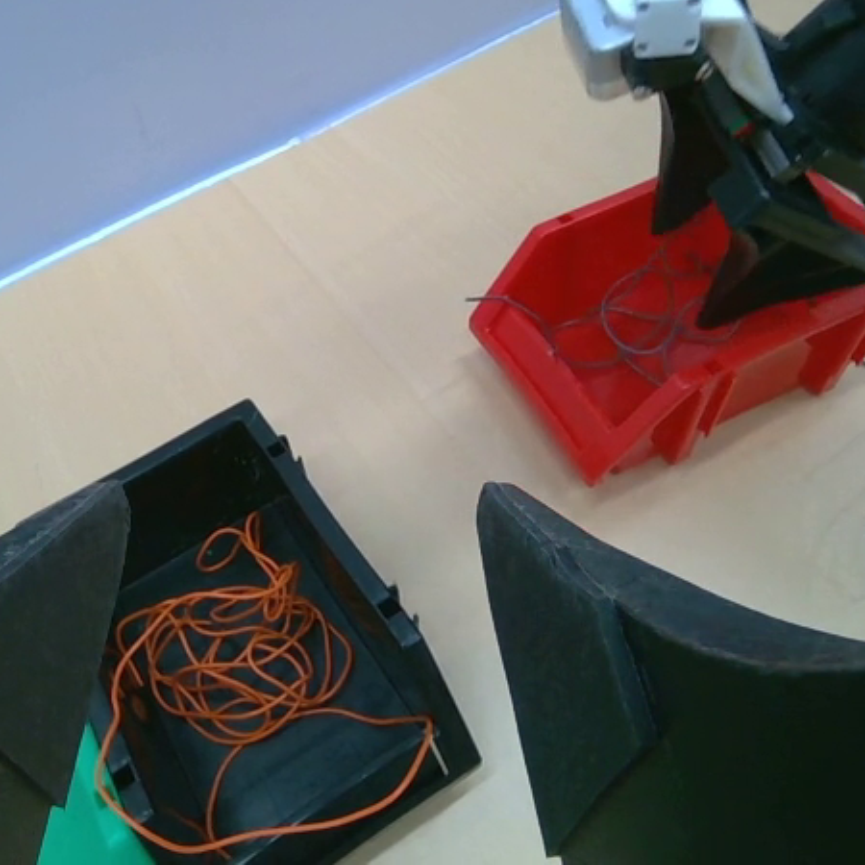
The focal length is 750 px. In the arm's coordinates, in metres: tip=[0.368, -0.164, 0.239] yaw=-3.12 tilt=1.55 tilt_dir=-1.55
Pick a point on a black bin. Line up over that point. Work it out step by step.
Black bin: pixel (373, 587)
Going straight down, the gripper lands at: (403, 765)
Gap right in the image ~ -0.001 m
Gap up in the image ~ 0.046 m
Image right, in the arm's axes = (cos(yaw), sin(yaw)) = (cos(-3.12), sin(-3.12)) = (-1.000, -0.022)
Image up, in the arm's axes = (-sin(yaw), cos(yaw)) = (0.022, -1.000)
Move = gap right * image right + gap up * image up = -0.001 * (-1.000, -0.022) + 0.046 * (0.022, -1.000) = (0.002, -0.046) m
Goal = tip + move = (0.368, -0.164) + (0.002, -0.046) = (0.370, -0.210) m
Distance to move = sqrt(0.002**2 + (-0.046)**2) = 0.046 m
Lined up already (within 0.02 m)? 0.046 >= 0.02, so no
